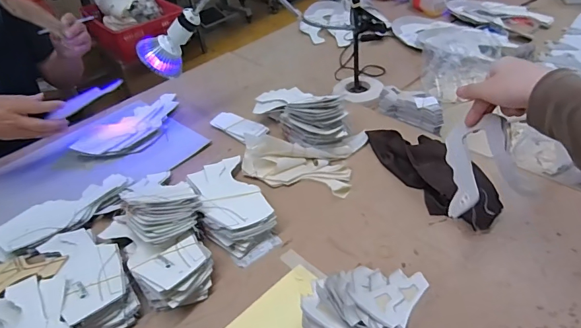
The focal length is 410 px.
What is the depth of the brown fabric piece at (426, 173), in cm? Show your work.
Endpoints: (366, 131), (496, 218)
Physical size ≈ 26.2 cm
Apparent size = √((496 − 366)² + (218 − 131)²) = 156 px
Distance from the camera = focal length × physical size / apparent size = 410 × 26.2 / 156 = 68.9 cm
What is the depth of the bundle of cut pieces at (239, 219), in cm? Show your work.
Endpoints: (203, 166), (261, 256)
Physical size ≈ 17.4 cm
Apparent size = √((261 − 203)² + (256 − 166)²) = 107 px
Distance from the camera = focal length × physical size / apparent size = 410 × 17.4 / 107 = 66.7 cm
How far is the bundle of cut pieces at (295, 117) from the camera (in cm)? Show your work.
Endpoints: (252, 110), (347, 128)
Physical size ≈ 18.5 cm
Apparent size = √((347 − 252)² + (128 − 110)²) = 97 px
Distance from the camera = focal length × physical size / apparent size = 410 × 18.5 / 97 = 78.2 cm
